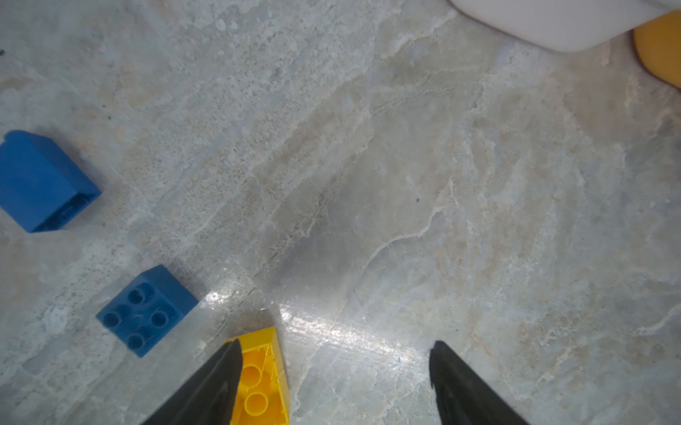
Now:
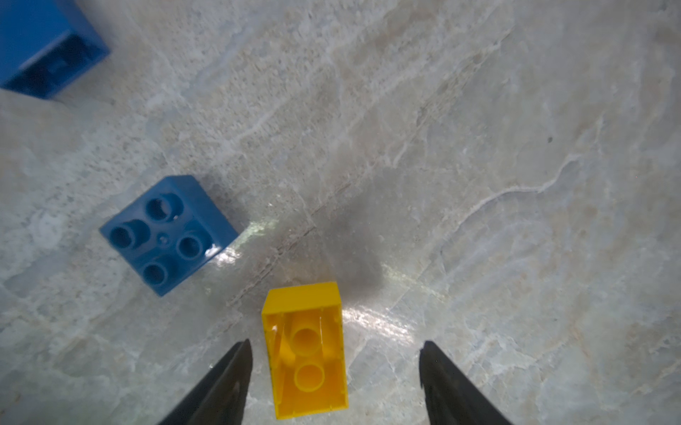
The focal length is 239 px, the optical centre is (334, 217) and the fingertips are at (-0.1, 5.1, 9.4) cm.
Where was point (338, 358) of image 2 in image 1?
[278, 388]
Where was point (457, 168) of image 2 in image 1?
[353, 230]
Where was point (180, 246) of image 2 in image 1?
[152, 319]
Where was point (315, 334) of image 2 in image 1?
[257, 370]
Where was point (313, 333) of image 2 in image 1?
[255, 369]
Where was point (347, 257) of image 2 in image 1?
[283, 306]
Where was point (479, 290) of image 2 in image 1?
[390, 316]
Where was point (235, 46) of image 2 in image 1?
[186, 176]
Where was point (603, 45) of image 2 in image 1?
[439, 135]
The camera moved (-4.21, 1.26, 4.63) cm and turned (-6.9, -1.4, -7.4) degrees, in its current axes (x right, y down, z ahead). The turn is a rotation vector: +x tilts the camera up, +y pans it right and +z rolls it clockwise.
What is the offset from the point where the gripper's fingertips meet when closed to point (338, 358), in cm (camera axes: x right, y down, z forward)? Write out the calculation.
Same point in image 1: (278, 388)
Lens distortion: small
With the camera's turn undone = (278, 388) rotated by (6.9, 1.4, 7.4) degrees = (270, 340)
Disparity in x = 270 - 338 = -68 px
Pixels from centre = 270 - 334 = -64 px
Depth = (focal length * move right - pixels from centre * move ahead) / disparity = (239 * (-4.21) - (-64) * 4.63) / (-68) = (-1006.19 - (-296.32)) / (-68) = -709.87 / (-68) = 10.4 cm
Right of the camera: about 0.2 cm
Down from the camera: about 5.7 cm
Offset = (right, down, depth) - fingertips = (0.2, 5.7, 10.4) - (-0.1, 5.1, 9.4) = (0.3, 0.6, 1.0) cm
Would the fingertips close on that exact spot? maybe
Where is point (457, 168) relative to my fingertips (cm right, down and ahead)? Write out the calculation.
Same point in image 1: (353, 230)
Lens distortion: small
With the camera's turn undone = (353, 230) rotated by (6.9, 1.4, 7.4) degrees = (359, 204)
Disparity in x = 359 - 457 = -98 px
Pixels from centre = 359 - 334 = 25 px
Depth = (focal length * move right - pixels from centre * move ahead) / disparity = (239 * (-4.21) - 25 * 4.63) / (-98) = (-1006.19 - 115.75) / (-98) = -1121.94 / (-98) = 11.4 cm
Right of the camera: about 5.8 cm
Down from the camera: about -2.2 cm
Offset = (right, down, depth) - fingertips = (5.8, -2.2, 11.4) - (-0.1, 5.1, 9.4) = (5.9, -7.3, 2.0) cm
Would the fingertips close on that exact spot? no
